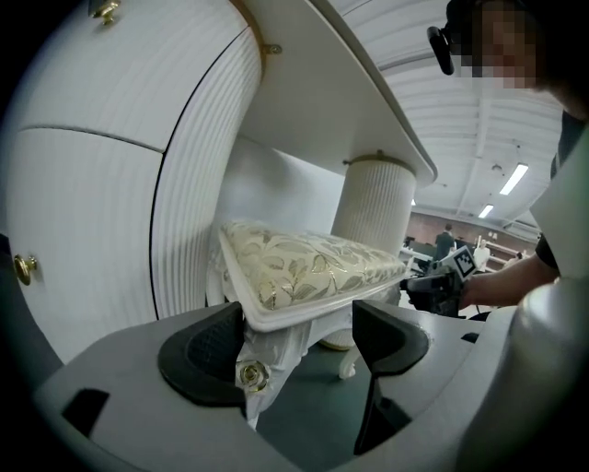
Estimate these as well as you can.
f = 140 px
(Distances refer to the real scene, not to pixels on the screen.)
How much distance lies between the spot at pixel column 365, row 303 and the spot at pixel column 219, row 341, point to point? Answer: 82 millimeters
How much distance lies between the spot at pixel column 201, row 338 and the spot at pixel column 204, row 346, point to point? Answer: 5 millimeters
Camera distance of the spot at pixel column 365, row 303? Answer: 73 millimeters
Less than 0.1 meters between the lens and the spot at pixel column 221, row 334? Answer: Yes
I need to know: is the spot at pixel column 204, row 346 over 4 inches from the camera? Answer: No
